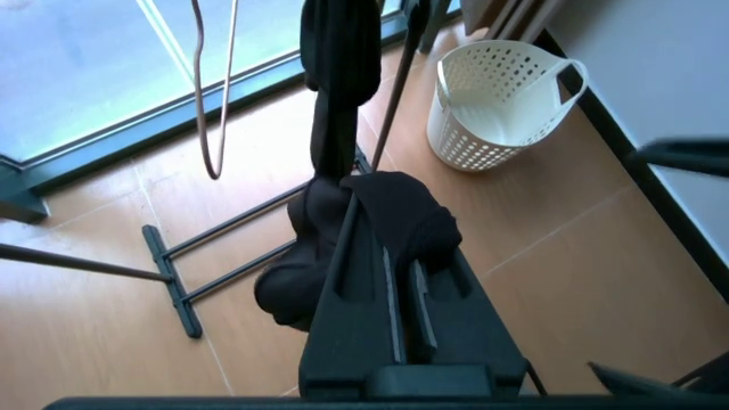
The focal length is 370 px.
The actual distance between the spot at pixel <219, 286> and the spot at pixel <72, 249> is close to nineteen inches.
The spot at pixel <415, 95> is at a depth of fifty-six inches.
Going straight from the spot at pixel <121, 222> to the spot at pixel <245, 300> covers nineteen inches.
